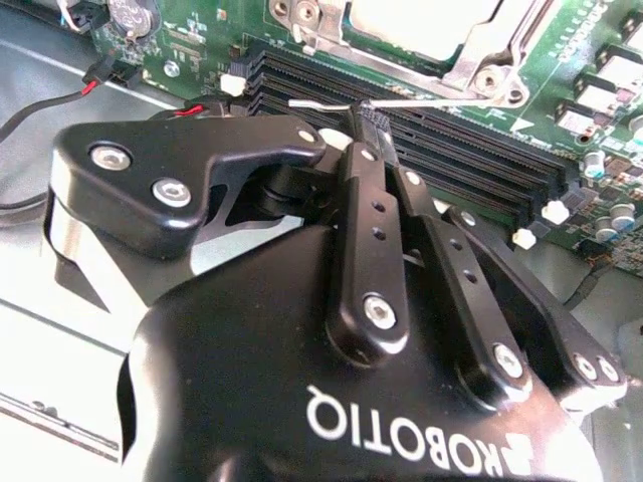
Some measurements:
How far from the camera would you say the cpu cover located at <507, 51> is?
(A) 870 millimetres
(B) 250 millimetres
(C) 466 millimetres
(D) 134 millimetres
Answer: (D)
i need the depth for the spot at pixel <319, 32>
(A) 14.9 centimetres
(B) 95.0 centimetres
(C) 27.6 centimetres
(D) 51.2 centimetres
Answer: (A)
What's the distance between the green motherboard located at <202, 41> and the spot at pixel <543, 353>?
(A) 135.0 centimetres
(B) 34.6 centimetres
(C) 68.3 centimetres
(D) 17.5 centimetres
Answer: (D)
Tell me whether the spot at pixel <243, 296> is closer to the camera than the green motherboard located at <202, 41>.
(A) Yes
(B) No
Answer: (A)
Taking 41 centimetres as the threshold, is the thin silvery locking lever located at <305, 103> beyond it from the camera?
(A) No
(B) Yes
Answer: (A)
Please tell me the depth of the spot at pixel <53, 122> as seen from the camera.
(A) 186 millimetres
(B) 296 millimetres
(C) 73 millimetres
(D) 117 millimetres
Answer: (A)
